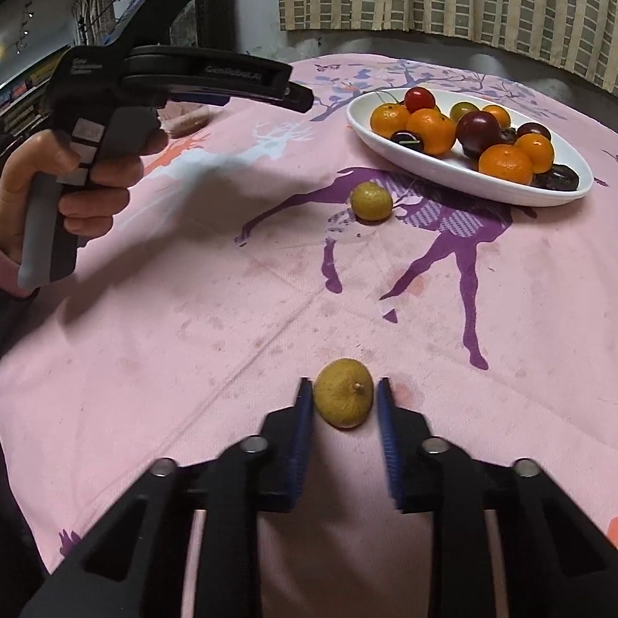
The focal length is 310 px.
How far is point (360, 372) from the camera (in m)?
0.114
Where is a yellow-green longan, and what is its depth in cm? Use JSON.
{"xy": [342, 393], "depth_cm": 10.9}
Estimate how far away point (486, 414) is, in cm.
11.7
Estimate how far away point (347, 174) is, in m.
0.232
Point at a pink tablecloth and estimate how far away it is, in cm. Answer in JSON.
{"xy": [567, 319], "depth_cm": 14.4}
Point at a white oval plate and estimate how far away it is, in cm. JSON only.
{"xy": [508, 192], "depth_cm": 17.5}
